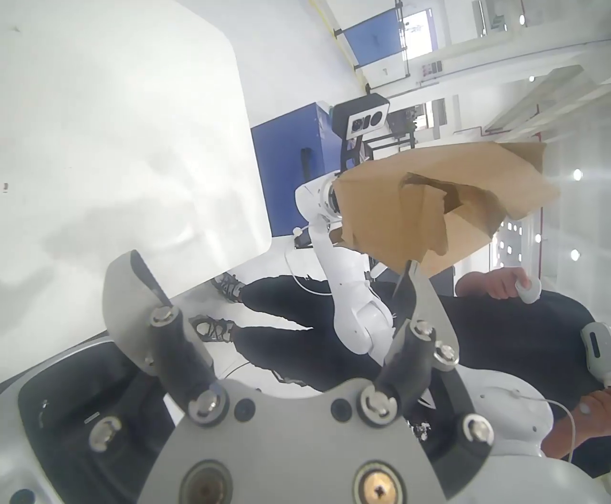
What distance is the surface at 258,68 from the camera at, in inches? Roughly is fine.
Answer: 75 in.
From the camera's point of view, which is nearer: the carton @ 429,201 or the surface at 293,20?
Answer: The carton @ 429,201.
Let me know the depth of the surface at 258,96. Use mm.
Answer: 1889 mm.
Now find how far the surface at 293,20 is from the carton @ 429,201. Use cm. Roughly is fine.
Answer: 364 cm.
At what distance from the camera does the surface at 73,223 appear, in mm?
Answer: 293 mm.
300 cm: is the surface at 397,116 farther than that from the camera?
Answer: Yes.
